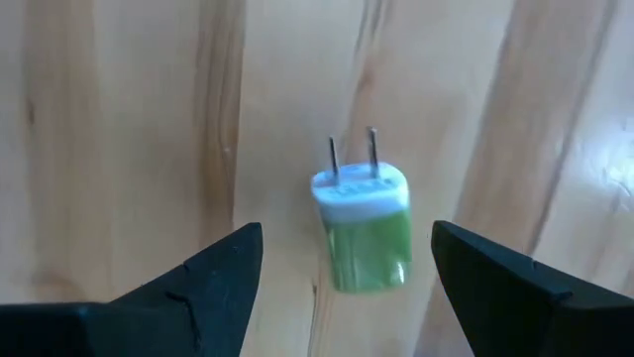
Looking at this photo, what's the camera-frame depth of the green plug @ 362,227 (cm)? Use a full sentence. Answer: The scene depth at the green plug @ 362,227 is 9.6 centimetres.
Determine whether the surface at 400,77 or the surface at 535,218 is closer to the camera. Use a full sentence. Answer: Between the surface at 400,77 and the surface at 535,218, the one more in the foreground is the surface at 400,77.
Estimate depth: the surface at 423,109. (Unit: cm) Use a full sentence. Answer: The photo places the surface at 423,109 at a depth of 11.8 centimetres.
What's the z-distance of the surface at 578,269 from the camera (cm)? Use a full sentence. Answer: In this image, the depth of the surface at 578,269 is roughly 15.4 centimetres.
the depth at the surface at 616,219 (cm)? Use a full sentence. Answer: Along the camera's viewing axis, the surface at 616,219 is 14.7 centimetres out.
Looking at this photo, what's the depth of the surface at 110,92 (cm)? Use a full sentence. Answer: The surface at 110,92 has a depth from the camera of 10.2 centimetres.
